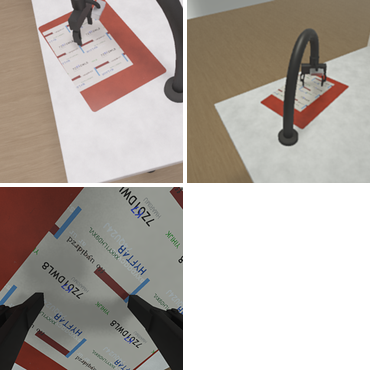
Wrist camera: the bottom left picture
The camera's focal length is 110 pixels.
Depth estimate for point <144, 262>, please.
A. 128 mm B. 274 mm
A
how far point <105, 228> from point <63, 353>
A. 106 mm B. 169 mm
B
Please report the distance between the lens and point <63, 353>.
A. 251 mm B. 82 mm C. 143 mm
C
